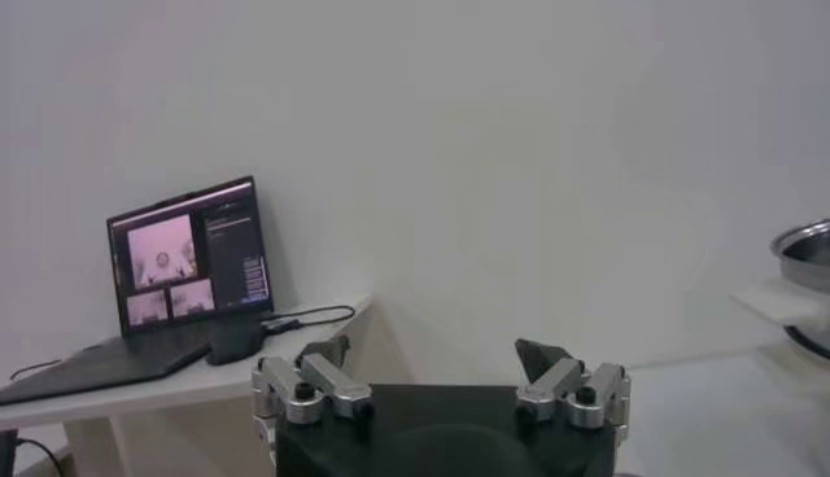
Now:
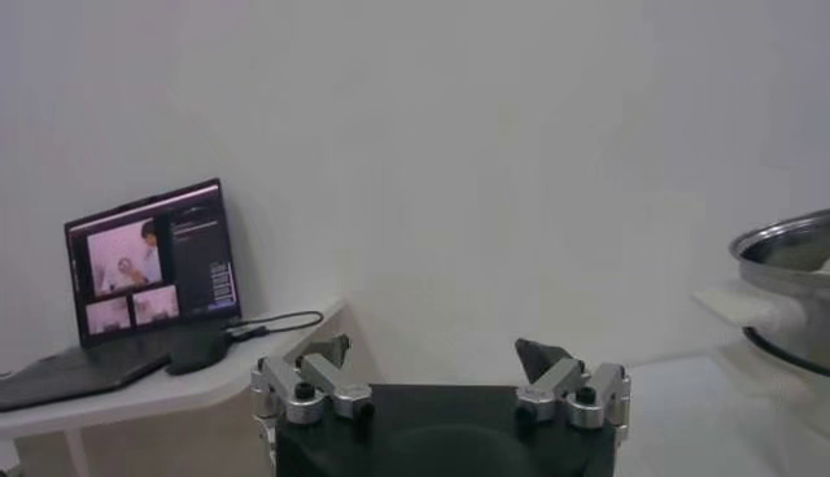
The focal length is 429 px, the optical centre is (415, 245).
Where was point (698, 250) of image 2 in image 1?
[734, 248]
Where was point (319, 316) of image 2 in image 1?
[351, 311]
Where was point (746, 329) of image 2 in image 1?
[788, 329]
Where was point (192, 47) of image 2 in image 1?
[226, 48]
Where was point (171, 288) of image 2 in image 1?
[206, 282]
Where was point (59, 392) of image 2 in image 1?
[106, 378]
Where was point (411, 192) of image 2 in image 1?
[440, 189]
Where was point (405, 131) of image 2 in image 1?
[434, 128]
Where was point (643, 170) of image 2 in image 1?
[677, 166]
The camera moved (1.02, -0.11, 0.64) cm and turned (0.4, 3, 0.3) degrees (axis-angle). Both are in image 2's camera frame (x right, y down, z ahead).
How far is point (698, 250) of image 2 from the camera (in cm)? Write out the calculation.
Same point in image 1: (734, 248)
Lens distortion: small
With the camera's turn undone = (734, 248) rotated by (-0.4, -3, -0.3) degrees = (700, 249)
Shift in x = 700 − 698 = 2 px, too small to triangulate
Estimated depth ≈ 66.5 cm
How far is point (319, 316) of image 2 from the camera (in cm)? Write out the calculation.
Same point in image 1: (351, 311)
Lens distortion: small
With the camera's turn undone = (351, 311) rotated by (-0.4, -3, -0.3) degrees = (328, 315)
Shift in x = 328 − 319 = 9 px, too small to triangulate
Estimated depth ≈ 60.5 cm
